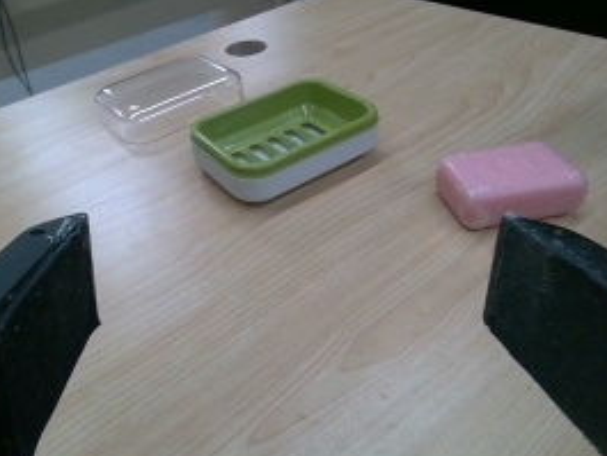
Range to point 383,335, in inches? 10.6 in
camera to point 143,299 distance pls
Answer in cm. 29.2 cm
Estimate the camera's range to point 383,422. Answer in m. 0.233 m
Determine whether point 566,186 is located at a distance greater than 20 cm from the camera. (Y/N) Y
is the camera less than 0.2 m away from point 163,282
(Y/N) N
